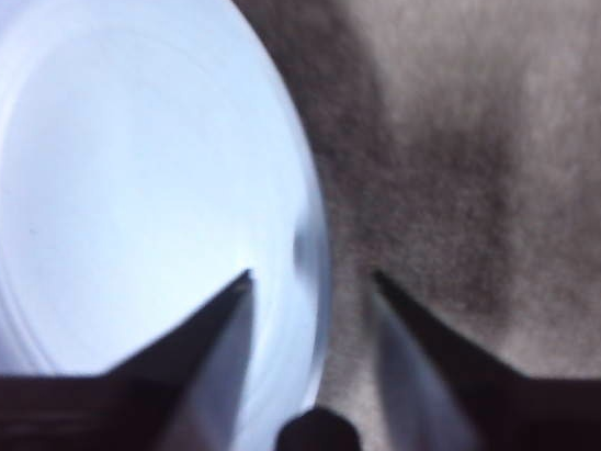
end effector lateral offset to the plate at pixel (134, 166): Left: 0.062 m
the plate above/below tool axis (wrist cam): Up: 0.017 m
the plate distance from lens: 0.171 m
